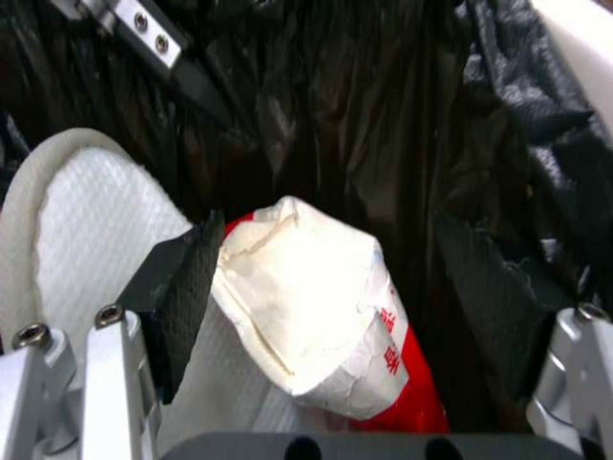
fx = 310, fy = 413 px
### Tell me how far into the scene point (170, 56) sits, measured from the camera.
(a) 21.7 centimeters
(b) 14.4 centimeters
b

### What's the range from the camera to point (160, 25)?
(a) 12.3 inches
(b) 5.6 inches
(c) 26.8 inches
b

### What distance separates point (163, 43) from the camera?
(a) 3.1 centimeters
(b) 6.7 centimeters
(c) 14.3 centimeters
c

